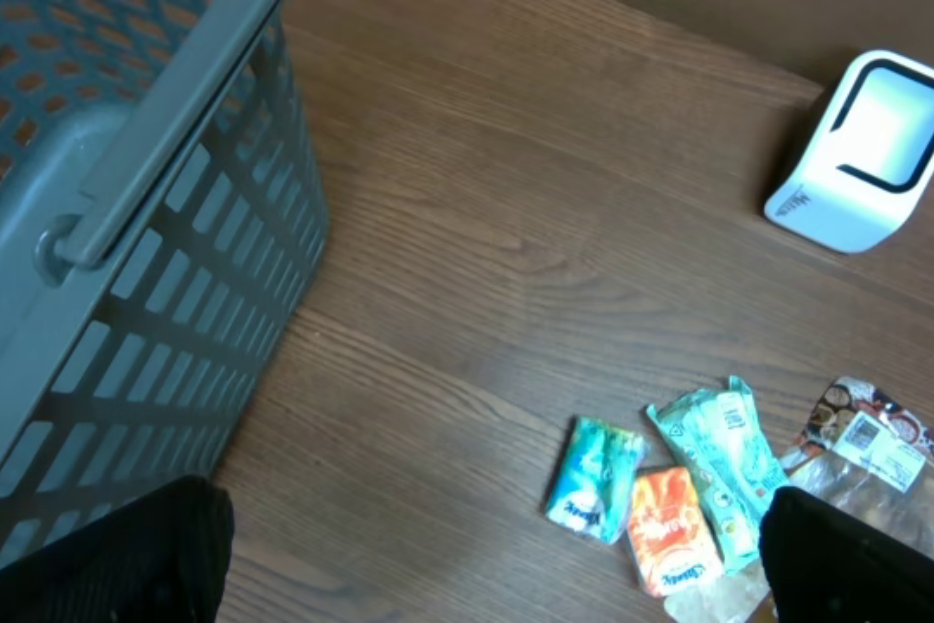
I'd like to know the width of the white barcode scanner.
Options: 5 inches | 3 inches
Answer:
3 inches
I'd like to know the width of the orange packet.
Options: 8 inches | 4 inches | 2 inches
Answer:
2 inches
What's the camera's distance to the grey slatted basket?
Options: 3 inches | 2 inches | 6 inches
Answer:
6 inches
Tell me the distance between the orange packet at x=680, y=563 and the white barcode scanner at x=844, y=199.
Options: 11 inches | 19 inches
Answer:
11 inches
